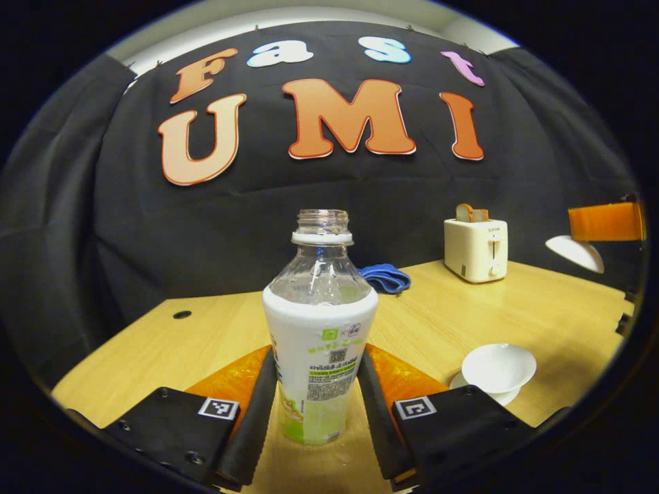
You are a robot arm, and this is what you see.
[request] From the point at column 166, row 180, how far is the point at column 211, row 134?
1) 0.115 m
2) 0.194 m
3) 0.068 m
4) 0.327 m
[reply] 2) 0.194 m
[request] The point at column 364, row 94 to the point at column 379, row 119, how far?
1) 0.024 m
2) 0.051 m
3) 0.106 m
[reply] 3) 0.106 m
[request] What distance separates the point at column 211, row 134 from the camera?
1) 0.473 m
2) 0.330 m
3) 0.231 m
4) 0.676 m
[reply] 1) 0.473 m
